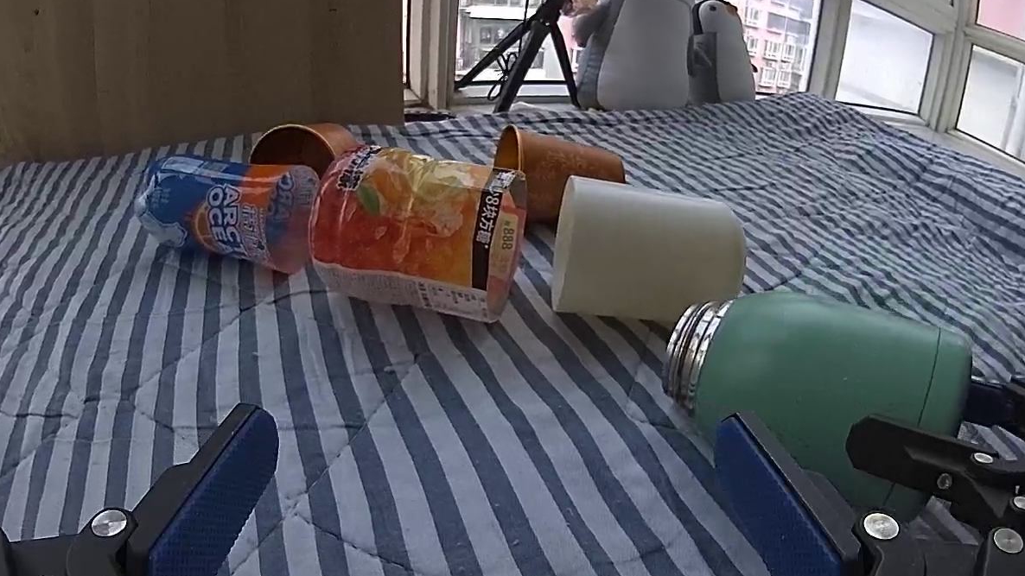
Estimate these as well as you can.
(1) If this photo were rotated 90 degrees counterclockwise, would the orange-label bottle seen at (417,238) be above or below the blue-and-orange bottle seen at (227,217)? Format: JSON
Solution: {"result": "above"}
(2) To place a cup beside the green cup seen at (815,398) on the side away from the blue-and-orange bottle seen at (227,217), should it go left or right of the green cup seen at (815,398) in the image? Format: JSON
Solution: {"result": "right"}
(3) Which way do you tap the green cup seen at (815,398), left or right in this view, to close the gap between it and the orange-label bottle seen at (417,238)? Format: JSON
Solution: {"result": "left"}
